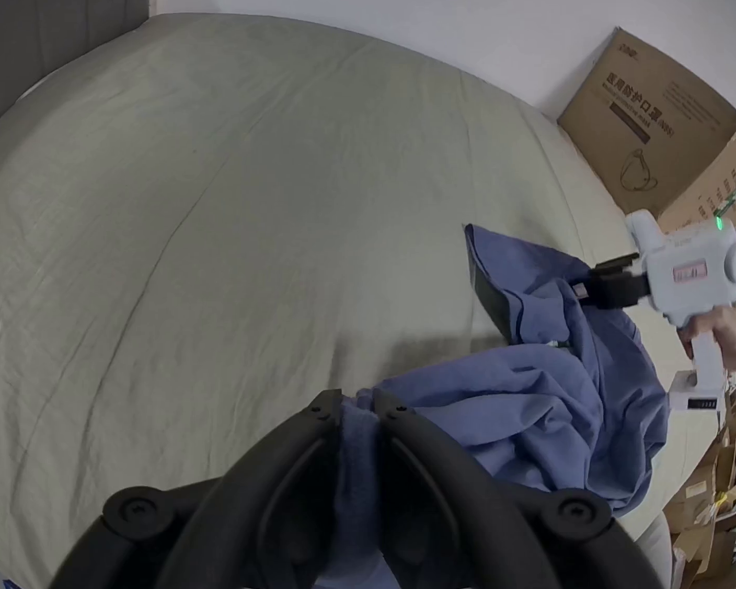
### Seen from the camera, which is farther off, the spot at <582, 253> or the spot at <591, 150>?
the spot at <591, 150>

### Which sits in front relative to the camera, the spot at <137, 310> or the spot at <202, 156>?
the spot at <137, 310>

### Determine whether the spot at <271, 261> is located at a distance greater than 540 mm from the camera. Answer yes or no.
no

